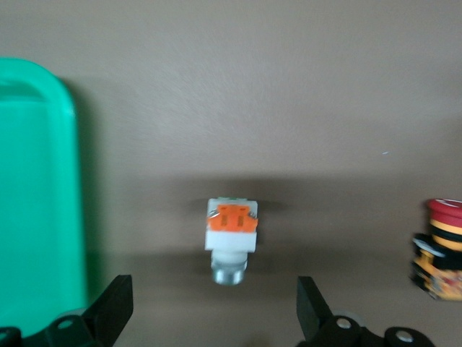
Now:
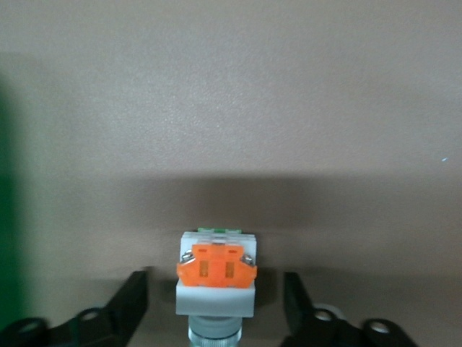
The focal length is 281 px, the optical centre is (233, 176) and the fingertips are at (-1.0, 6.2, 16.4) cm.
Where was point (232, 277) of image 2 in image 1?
[241, 226]
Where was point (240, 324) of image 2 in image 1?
[246, 259]
